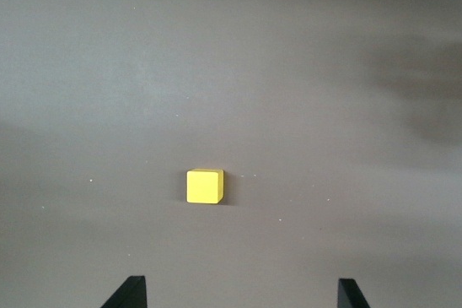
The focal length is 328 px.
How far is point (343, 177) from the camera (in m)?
0.549
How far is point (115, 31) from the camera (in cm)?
54.0
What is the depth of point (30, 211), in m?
0.575
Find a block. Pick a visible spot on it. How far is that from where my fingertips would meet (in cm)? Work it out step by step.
Where the fingertips would meet: at (245, 286), depth ~ 16.4 cm
Block: at (204, 186), depth ~ 50.2 cm
Ahead = object depth - fingertip depth = 50.2 - 16.4 = 33.8 cm
Right of the fingertips ~ -8.5 cm
Down from the fingertips ~ -3.0 cm
Total distance = sqrt(ahead**2 + right**2 + down**2) = sqrt(33.8**2 + (-8.5)**2 + (-3.0)**2) = 35.0 cm
